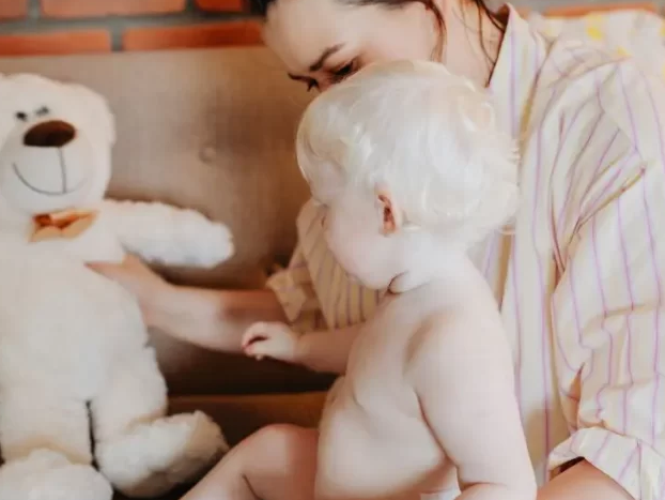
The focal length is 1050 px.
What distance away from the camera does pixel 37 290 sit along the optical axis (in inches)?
47.7

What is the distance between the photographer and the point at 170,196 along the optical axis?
1414 millimetres

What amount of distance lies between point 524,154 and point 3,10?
35.6 inches

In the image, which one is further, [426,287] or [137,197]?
[137,197]

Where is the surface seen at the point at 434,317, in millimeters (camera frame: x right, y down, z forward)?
(83, 55, 857)

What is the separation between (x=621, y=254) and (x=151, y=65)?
0.74 m

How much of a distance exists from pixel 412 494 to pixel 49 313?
20.1 inches

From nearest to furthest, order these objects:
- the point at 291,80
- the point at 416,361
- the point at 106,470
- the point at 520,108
the point at 416,361 → the point at 520,108 → the point at 106,470 → the point at 291,80

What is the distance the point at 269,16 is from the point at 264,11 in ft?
0.04

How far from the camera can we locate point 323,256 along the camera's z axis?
1271 mm

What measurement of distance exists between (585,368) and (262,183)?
2.02 feet

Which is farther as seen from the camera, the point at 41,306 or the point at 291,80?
the point at 291,80

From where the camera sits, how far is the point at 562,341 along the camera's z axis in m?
0.96

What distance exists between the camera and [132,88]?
1.40m

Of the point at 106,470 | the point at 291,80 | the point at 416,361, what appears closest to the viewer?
the point at 416,361

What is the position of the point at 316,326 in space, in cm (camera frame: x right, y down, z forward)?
(-2, 10, 132)

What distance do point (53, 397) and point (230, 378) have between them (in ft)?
0.97

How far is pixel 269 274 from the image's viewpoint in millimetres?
1455

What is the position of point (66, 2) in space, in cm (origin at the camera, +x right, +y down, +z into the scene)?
(-40, -37, 156)

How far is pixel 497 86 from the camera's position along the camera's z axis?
104 cm

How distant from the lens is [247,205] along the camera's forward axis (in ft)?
4.71

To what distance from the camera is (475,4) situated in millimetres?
1090

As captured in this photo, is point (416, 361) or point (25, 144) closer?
point (416, 361)
